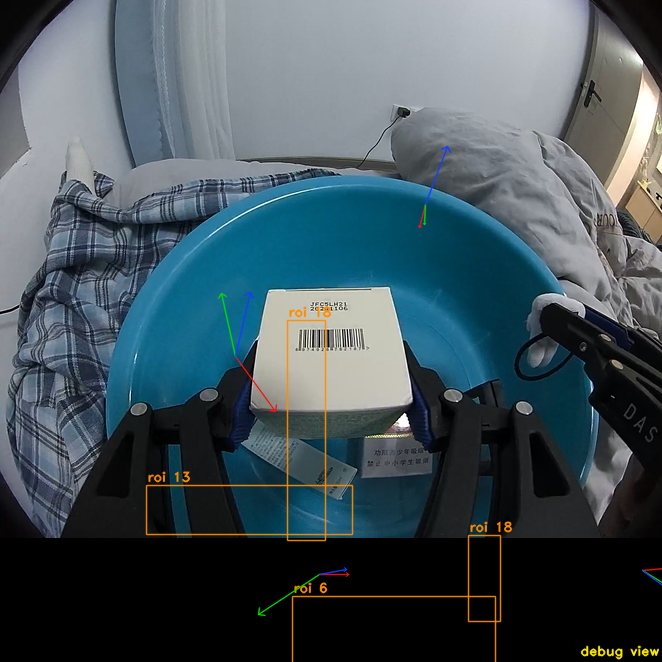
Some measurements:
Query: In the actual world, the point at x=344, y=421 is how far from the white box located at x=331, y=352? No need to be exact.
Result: It comes to 3 cm.
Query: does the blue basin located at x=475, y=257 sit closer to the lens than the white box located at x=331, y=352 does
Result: no
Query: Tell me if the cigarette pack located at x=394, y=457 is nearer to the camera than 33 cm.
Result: yes
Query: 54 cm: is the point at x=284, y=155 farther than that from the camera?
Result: yes
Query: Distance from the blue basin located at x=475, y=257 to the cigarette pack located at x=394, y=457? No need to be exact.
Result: About 19 cm apart.
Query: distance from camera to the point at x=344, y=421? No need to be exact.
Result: Somewhere near 9 cm.
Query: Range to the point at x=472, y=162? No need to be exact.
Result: It's about 24 cm away.
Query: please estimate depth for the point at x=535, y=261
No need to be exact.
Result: Its depth is about 17 cm.
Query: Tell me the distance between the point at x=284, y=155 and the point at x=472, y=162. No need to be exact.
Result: Roughly 112 cm.
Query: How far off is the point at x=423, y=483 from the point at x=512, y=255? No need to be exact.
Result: I'd say 21 cm.
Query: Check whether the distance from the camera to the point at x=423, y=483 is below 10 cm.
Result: no
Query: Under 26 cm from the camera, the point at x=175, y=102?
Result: no
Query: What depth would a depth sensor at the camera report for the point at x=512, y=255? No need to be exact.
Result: Depth: 19 cm.
